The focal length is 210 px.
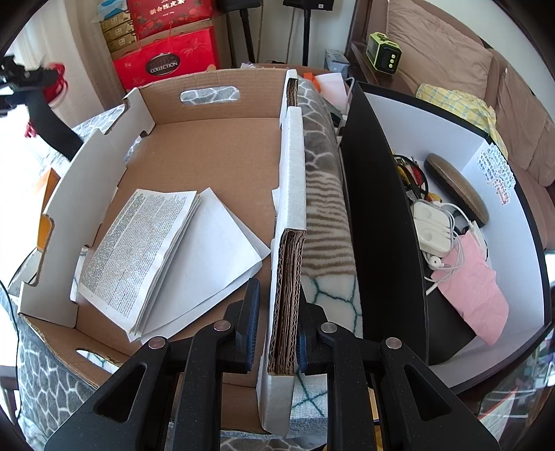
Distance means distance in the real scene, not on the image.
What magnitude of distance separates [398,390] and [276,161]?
177 millimetres

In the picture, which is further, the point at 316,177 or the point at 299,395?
the point at 316,177

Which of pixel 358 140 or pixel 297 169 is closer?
pixel 297 169

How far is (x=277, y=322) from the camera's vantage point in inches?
2.95

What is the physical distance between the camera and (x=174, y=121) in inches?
8.35

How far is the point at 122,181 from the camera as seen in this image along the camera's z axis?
17.4 centimetres

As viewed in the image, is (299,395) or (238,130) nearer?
(299,395)

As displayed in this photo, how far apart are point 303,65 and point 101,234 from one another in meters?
0.988

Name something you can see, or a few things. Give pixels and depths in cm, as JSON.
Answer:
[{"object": "box wall", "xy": [288, 277], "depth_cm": 8.2}, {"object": "black-and-white bin", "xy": [381, 207], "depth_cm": 16.0}]

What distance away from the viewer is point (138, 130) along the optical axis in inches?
7.32

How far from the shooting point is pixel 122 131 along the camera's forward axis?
16.2 centimetres

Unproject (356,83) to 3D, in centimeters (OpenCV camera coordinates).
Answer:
(10.7, -18.8, 21.1)

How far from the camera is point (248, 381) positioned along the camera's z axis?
0.103 metres

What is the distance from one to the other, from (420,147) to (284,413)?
0.388 m

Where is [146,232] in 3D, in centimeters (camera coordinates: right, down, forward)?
(-9.0, 0.1, 13.4)

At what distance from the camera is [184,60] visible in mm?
436

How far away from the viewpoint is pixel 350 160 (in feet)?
0.827

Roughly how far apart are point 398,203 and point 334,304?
0.083 m
